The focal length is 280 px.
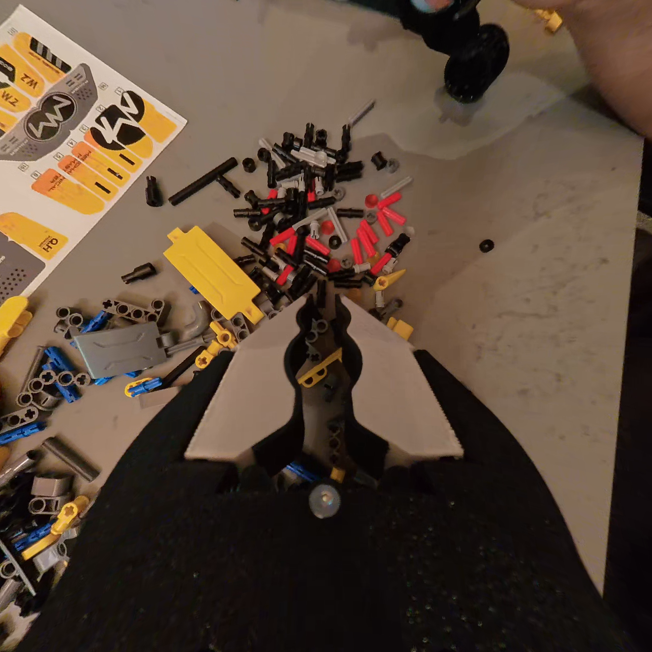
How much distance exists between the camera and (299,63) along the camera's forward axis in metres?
0.182

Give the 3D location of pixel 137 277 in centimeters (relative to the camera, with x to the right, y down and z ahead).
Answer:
(-10.4, -2.7, 15.3)

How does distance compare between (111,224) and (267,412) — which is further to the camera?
(111,224)

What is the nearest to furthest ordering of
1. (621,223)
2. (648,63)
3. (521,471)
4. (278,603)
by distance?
(278,603) < (521,471) < (648,63) < (621,223)

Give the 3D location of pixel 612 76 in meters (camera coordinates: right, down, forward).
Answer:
(0.161, -0.141, 0.155)

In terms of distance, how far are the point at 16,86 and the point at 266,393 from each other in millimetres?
250

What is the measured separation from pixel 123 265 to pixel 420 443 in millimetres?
177

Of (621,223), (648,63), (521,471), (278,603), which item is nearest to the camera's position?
(278,603)

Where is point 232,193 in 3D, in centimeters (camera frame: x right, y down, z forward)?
(-5.5, -7.9, 16.4)

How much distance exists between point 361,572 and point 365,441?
1.14 inches

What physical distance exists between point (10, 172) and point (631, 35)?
334 mm

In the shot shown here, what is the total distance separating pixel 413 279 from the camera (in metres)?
0.169

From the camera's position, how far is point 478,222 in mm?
177

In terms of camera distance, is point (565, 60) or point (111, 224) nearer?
point (111, 224)

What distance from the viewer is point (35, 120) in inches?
6.46

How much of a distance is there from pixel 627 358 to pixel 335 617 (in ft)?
0.990

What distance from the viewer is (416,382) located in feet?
0.273

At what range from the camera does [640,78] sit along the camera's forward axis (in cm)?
14.9

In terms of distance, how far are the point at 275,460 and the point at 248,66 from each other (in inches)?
9.20

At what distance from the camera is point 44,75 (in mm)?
168

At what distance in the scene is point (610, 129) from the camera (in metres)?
0.192

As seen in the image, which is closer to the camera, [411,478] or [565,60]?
[411,478]

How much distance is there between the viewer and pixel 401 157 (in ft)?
0.588
